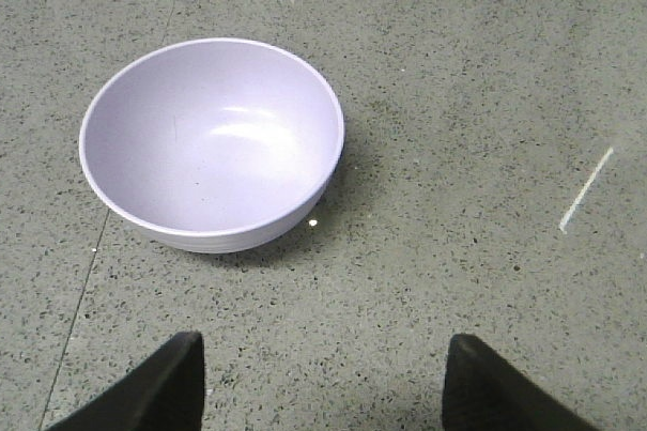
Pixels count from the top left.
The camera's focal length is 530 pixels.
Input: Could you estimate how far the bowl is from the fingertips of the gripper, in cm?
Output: About 23.5 cm.
